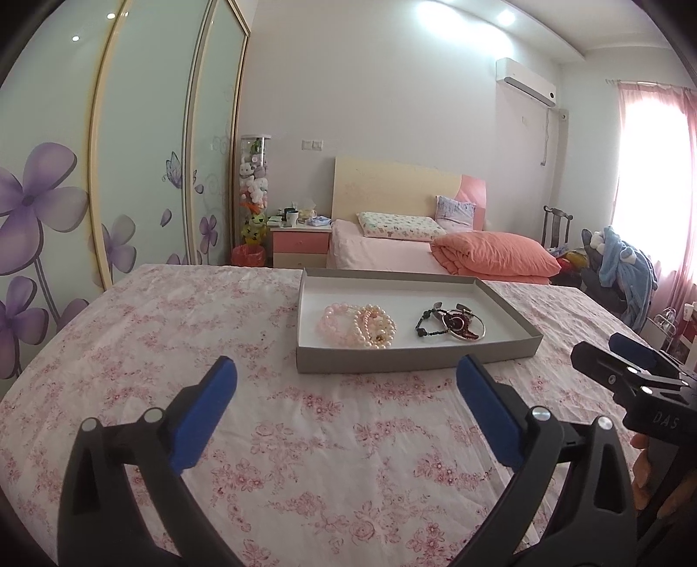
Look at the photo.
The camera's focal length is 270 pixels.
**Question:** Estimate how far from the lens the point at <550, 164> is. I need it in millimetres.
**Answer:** 2271 mm

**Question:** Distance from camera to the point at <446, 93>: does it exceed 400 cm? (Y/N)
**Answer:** N

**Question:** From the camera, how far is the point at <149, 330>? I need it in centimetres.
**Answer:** 28.0 cm

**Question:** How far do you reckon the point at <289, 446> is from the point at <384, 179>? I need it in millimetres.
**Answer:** 2248 mm

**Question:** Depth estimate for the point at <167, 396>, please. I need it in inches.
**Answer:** 7.8 in

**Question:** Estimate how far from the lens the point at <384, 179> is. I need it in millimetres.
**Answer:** 2149 mm

